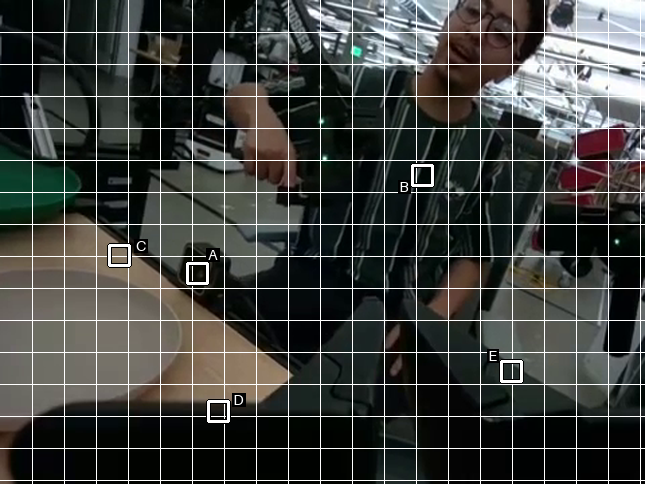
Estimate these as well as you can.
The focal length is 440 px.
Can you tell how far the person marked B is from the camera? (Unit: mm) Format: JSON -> {"value_mm": 723}
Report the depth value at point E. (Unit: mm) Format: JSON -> {"value_mm": 66}
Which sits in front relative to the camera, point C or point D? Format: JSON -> {"value": "point D"}
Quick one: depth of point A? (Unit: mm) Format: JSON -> {"value_mm": 473}
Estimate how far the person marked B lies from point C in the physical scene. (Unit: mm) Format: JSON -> {"value_mm": 468}
